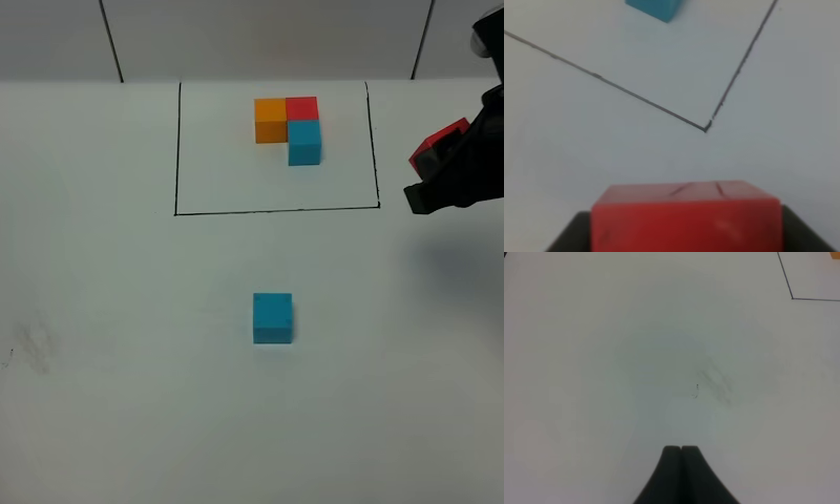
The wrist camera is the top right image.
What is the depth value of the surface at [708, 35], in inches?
Roughly 15in
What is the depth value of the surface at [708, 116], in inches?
Roughly 13in
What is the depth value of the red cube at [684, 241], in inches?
Roughly 4in
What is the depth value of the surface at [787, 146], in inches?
Roughly 14in
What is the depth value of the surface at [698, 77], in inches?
Roughly 14in
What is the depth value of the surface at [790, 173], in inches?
Roughly 13in
